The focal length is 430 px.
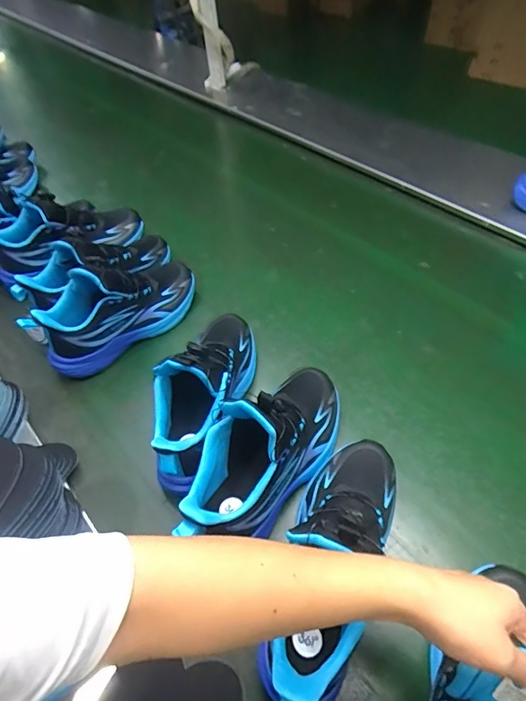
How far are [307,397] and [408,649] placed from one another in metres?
0.27

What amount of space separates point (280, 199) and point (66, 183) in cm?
50.6

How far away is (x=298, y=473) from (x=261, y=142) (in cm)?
84.3

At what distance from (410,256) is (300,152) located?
0.43 metres

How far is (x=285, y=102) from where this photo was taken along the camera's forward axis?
119.8cm

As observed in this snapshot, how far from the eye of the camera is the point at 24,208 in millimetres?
706

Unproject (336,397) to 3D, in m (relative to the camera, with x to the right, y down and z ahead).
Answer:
(0.093, 0.060, 0.547)

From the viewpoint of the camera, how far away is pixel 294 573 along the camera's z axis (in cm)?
25.7

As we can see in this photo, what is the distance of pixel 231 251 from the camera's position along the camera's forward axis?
828mm

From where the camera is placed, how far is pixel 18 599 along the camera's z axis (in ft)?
0.65

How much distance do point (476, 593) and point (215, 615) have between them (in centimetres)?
17.2

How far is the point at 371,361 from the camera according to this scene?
626 millimetres

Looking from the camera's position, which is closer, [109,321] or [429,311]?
[109,321]

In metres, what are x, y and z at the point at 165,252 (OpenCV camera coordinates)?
(-0.171, -0.172, 0.763)

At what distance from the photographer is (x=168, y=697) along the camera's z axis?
365mm

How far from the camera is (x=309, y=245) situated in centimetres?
80.0

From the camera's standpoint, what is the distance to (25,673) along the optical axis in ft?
0.63

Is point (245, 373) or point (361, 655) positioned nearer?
point (361, 655)

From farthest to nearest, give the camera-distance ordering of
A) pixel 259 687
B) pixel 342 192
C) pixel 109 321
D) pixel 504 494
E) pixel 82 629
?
pixel 342 192 → pixel 109 321 → pixel 504 494 → pixel 259 687 → pixel 82 629

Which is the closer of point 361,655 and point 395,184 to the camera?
point 361,655

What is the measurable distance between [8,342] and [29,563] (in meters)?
0.57

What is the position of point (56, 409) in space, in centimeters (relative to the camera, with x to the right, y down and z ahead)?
(-28.8, 8.3, 60.4)

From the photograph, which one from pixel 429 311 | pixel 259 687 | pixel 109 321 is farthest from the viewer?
pixel 429 311
